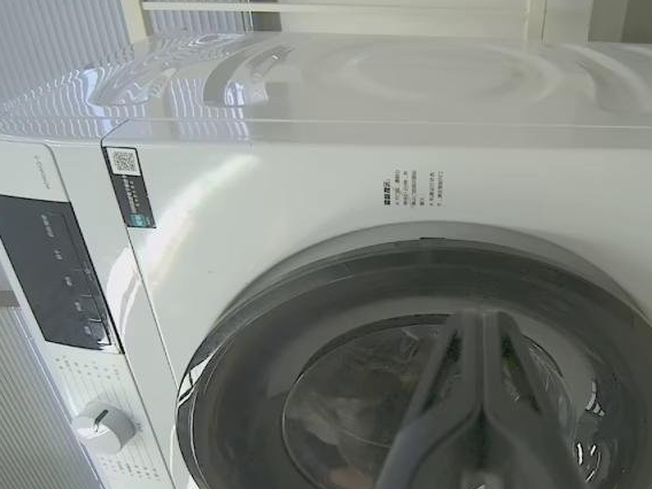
Is the surface at (240, 456) set back farther from the camera than the surface at (411, 242)? Return a boolean. true
How far is it from the surface at (214, 150) over to the surface at (240, 456)? 28.6 cm
Could you estimate how far the surface at (383, 137) is from the camera? 41.0 cm
Of the two, the surface at (545, 220) and the surface at (96, 394), which one is farther back? the surface at (96, 394)
